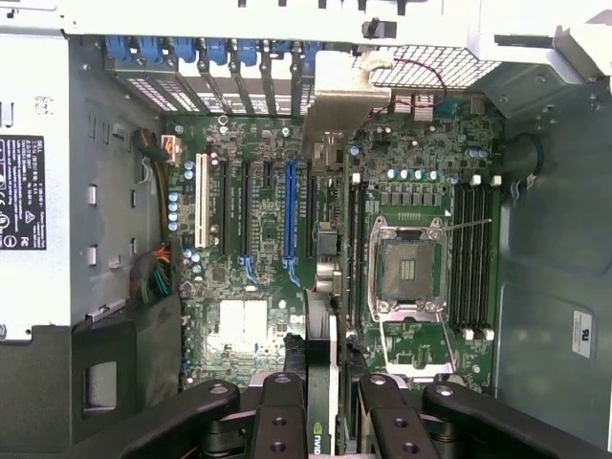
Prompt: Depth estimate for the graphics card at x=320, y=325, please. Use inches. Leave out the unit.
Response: 5.5

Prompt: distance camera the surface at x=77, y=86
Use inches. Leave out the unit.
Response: 8.6

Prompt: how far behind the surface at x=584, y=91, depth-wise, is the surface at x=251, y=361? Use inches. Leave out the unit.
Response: 4.9

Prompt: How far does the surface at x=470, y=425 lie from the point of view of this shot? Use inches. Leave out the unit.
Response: 3.5

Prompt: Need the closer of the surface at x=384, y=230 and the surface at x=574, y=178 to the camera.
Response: surface at x=574, y=178

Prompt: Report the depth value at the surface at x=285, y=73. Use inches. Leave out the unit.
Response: 9.9

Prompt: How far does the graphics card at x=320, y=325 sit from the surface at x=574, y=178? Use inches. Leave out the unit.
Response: 9.4

